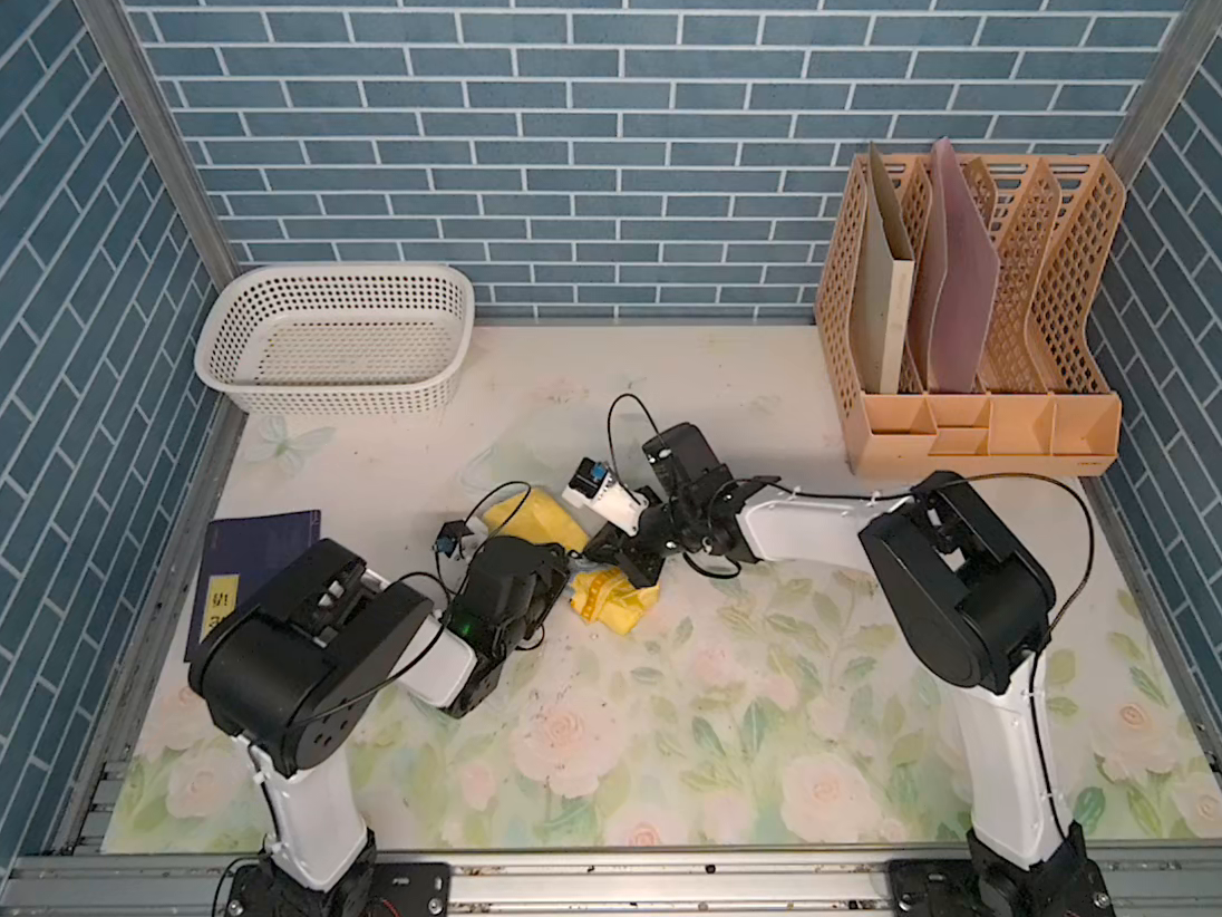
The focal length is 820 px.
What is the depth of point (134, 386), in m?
0.967
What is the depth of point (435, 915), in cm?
74.3
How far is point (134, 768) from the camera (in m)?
0.835
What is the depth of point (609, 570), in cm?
93.6
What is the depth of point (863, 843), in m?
0.796
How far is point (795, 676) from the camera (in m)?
0.897
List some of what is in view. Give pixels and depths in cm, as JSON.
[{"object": "aluminium base rail", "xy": [504, 908], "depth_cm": 76.4}]
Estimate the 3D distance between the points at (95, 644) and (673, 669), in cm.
63.3
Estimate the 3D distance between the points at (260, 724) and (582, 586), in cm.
47.2
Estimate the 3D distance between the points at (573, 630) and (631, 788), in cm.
17.6
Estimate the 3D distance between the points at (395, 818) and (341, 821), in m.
0.207
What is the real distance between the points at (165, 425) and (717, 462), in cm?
70.8
